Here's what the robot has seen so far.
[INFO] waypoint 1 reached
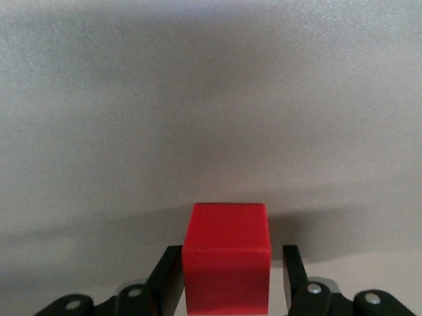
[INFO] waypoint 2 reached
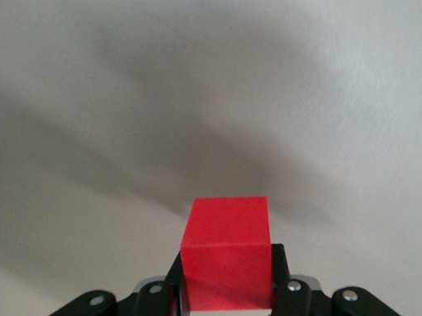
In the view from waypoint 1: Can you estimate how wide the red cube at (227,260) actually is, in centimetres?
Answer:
3.5
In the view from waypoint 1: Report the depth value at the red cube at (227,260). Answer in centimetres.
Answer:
12.6
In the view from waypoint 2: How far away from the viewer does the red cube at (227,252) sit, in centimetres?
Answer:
12.5
